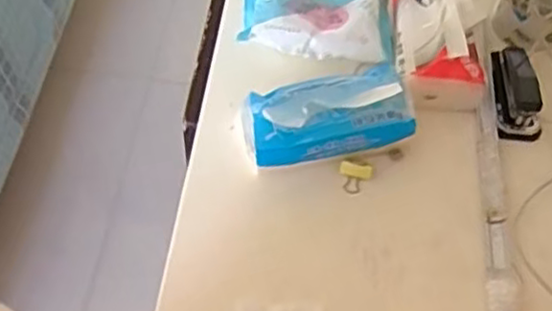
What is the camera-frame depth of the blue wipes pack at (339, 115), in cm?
71.9
